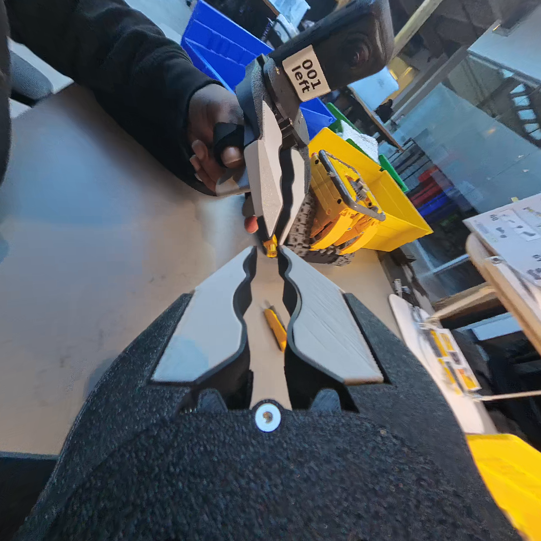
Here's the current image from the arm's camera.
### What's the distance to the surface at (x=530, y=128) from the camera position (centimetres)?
roughly 336 cm

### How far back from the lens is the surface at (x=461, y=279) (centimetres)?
roughly 394 cm

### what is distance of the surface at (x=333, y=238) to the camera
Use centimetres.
roughly 27 cm

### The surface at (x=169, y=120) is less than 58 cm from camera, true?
yep

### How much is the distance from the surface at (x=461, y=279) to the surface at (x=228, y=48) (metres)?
roughly 4.91 m

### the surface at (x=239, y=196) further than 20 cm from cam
yep

